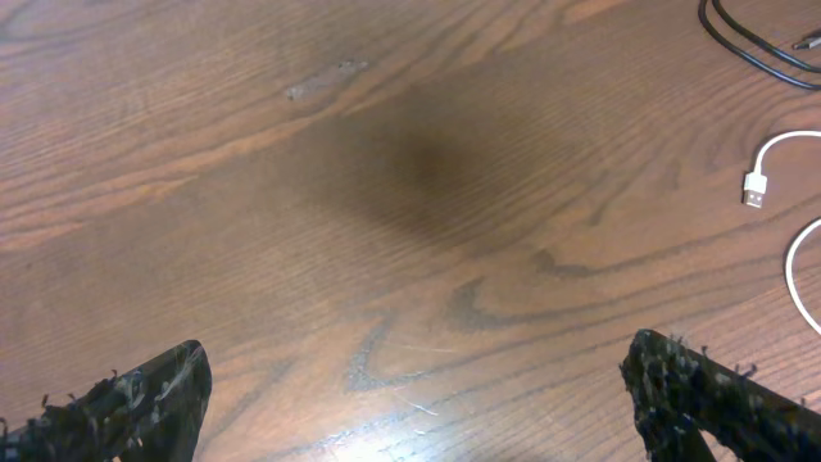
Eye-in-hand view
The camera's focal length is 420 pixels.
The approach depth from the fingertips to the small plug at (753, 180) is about 24.5 centimeters.
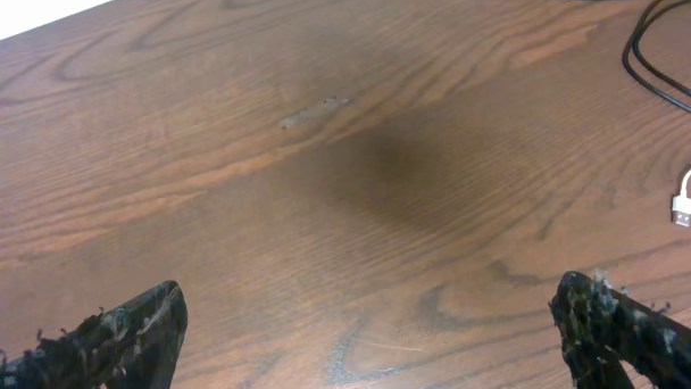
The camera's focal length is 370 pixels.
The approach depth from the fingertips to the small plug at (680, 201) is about 22.9 centimeters.
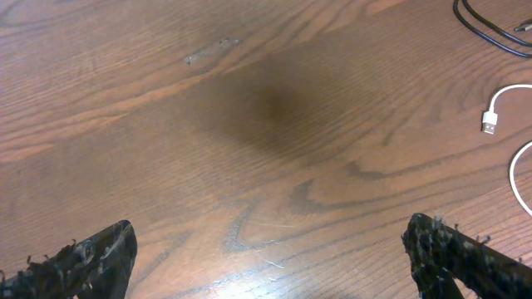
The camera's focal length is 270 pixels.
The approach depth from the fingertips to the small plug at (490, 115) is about 24.6 centimeters.
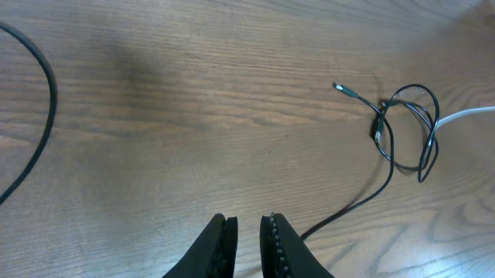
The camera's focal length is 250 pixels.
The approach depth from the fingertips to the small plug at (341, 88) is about 33.9 centimeters.
